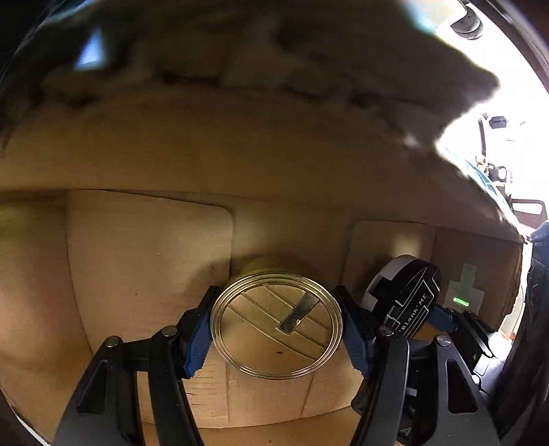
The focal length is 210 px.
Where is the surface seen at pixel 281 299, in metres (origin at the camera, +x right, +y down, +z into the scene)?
(0.003, 0.031, 0.095)

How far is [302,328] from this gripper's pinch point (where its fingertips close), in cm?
3.9

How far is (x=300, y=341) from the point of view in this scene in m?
0.096

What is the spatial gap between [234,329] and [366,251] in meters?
0.099

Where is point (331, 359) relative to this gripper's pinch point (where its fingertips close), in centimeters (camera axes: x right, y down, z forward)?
(4.7, 7.1, 1.9)

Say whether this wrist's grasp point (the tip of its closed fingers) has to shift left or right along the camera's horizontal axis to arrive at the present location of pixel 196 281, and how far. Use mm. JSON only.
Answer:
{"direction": "left", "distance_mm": 43}

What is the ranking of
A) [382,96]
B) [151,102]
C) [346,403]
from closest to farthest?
[151,102], [382,96], [346,403]

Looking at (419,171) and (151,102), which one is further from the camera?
(419,171)

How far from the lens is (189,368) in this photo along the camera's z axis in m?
0.063

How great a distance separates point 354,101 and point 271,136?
0.225ft

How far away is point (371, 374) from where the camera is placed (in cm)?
6.0

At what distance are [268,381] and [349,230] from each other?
13.0cm

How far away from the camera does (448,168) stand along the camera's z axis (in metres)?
0.155

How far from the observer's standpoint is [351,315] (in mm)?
92

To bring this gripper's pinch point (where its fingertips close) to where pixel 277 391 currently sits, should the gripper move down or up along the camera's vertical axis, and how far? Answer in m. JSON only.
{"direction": "down", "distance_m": 0.099}

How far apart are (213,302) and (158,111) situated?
10.6 cm

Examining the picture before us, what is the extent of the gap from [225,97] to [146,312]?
0.130m

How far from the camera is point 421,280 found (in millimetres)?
111

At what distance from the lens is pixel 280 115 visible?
10.6 centimetres

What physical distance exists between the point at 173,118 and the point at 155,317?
4.43 inches

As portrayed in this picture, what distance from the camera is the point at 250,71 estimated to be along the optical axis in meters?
0.096

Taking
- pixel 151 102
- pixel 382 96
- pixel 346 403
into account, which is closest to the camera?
pixel 151 102

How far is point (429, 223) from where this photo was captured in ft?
0.507

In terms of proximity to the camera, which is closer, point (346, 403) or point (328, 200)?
point (328, 200)

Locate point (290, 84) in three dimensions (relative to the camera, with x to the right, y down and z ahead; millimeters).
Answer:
(9, -90, 104)

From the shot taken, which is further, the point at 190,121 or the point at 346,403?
the point at 346,403

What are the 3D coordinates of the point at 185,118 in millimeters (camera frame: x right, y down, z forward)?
(-48, -61, 92)
